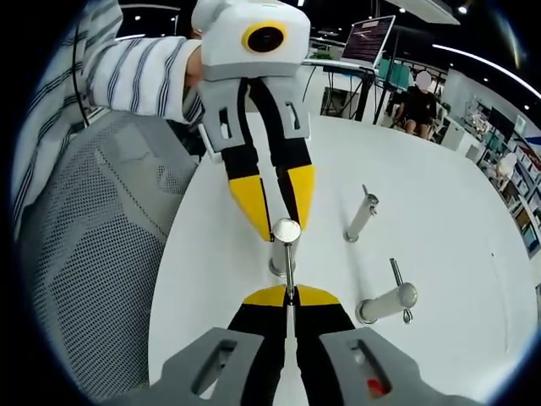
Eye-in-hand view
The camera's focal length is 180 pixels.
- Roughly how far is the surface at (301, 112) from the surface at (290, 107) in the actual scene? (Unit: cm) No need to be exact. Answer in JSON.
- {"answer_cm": 1}
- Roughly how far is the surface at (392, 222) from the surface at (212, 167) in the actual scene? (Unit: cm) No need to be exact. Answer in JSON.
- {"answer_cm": 28}
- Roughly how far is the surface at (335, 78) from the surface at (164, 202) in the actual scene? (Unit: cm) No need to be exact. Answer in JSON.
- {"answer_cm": 190}
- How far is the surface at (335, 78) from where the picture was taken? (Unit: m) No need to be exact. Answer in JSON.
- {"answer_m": 1.41}
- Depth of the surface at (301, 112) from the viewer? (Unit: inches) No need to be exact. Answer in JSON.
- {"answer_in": 5}
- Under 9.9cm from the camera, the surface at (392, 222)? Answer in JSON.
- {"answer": false}
